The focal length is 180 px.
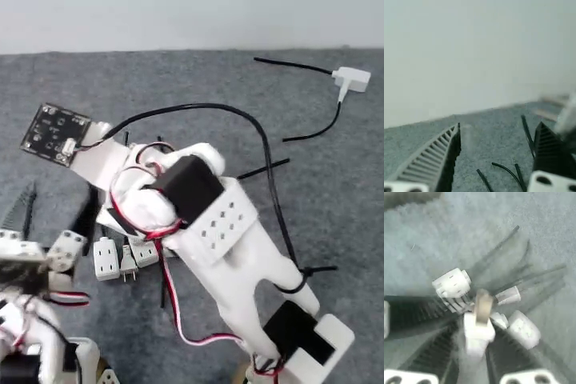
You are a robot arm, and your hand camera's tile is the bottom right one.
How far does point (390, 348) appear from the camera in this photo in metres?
0.275

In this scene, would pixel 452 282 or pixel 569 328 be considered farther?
pixel 569 328

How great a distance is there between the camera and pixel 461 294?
11.04 inches

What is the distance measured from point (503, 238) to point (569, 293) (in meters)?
0.162

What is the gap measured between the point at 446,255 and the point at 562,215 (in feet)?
0.773

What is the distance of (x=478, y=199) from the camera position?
31.4cm

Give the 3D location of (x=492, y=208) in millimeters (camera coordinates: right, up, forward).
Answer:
(22, 140, 318)

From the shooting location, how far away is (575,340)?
329 millimetres

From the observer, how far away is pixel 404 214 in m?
0.290

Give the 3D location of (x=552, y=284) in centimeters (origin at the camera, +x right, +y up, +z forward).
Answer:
(13.4, 0.6, 32.9)

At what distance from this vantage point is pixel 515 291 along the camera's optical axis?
29.9 cm

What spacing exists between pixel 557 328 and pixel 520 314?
0.086m

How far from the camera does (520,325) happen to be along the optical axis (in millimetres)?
290

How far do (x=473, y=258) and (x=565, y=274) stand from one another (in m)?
0.175

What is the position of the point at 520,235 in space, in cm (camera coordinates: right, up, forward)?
(7.3, 9.4, 32.4)

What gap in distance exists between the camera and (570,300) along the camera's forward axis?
0.333 meters

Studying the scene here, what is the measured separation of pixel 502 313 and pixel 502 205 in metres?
0.191

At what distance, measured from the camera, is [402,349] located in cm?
27.8

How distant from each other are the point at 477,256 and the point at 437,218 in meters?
0.089

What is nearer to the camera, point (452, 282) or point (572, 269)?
point (452, 282)
